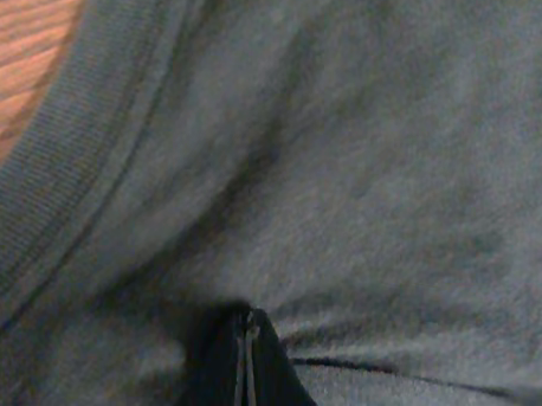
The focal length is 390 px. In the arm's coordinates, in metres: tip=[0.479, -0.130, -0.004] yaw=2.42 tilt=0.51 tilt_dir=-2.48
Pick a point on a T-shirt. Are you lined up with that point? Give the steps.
T-shirt: at (323, 150)
Spot straight below the gripper: (244, 322)
Gap right in the image ≈ 0.022 m
Gap up in the image ≈ 0.047 m
Image right, in the arm's axes = (cos(yaw), sin(yaw)) = (cos(2.42), sin(2.42)) = (-0.751, 0.661)
Image up, in the arm's axes = (-sin(yaw), cos(yaw)) = (-0.661, -0.751)
Move = gap right × image right + gap up × image up = 0.022 × (-0.751, 0.661) + 0.047 × (-0.661, -0.751) = (-0.048, -0.021) m
New position = tip + move = (0.479, -0.130) + (-0.048, -0.021) = (0.431, -0.151) m
Length of the move = √((-0.048)² + (-0.021)²) = 0.052 m
Lined up (within 0.02 m)? 0.052 ≥ 0.02, so no
